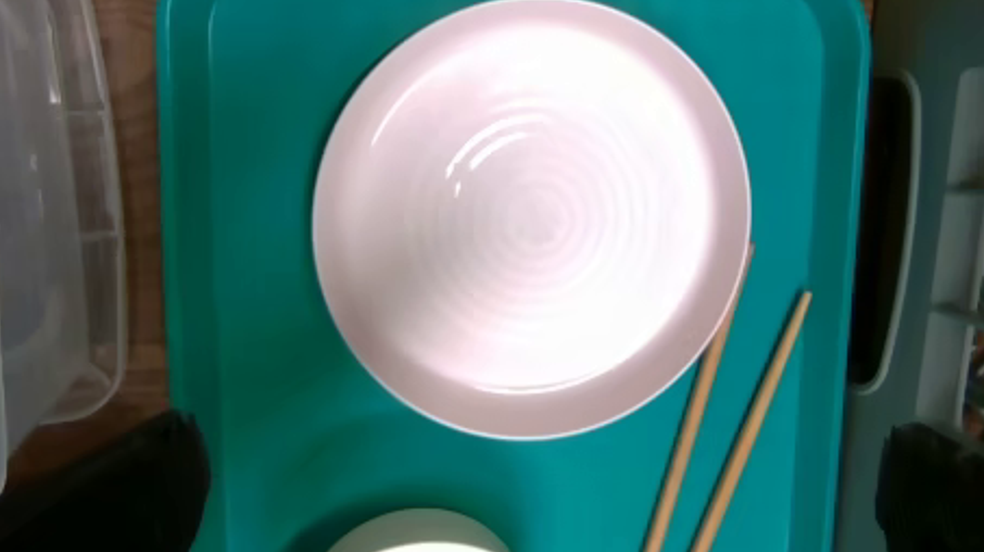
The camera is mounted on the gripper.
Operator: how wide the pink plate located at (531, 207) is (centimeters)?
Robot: 18.6
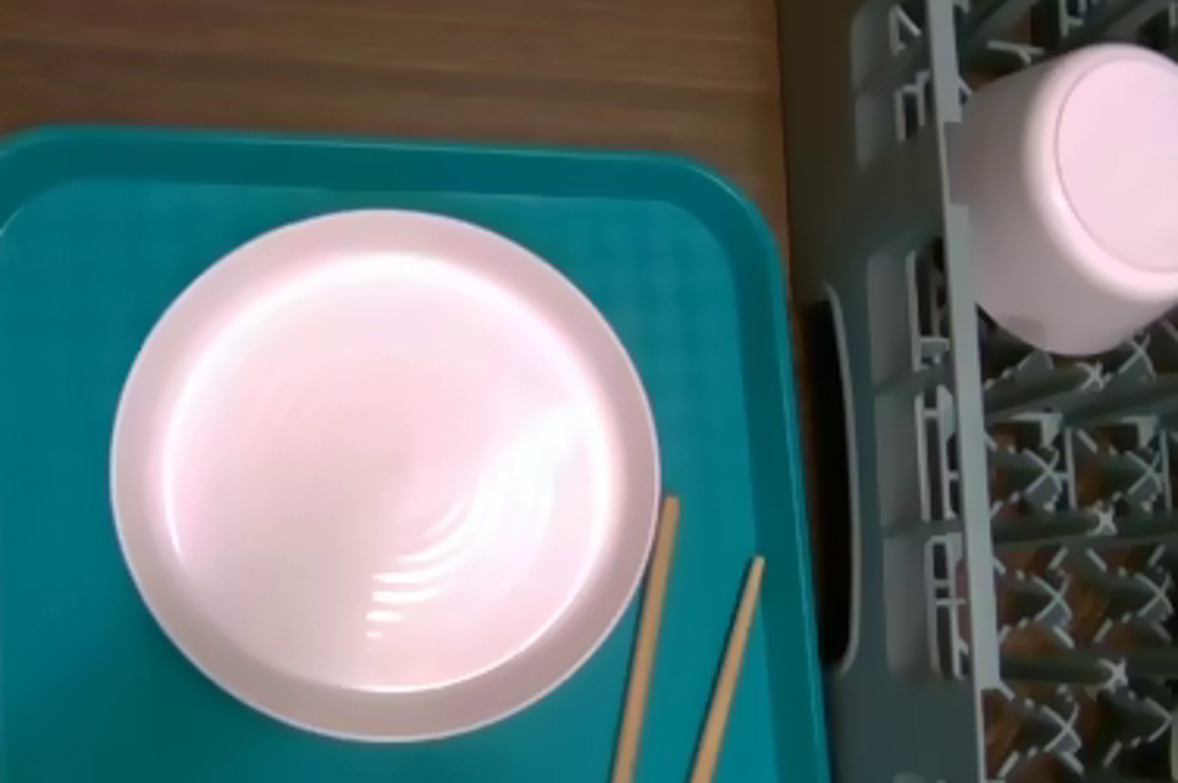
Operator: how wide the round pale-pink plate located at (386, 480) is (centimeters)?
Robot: 18.6
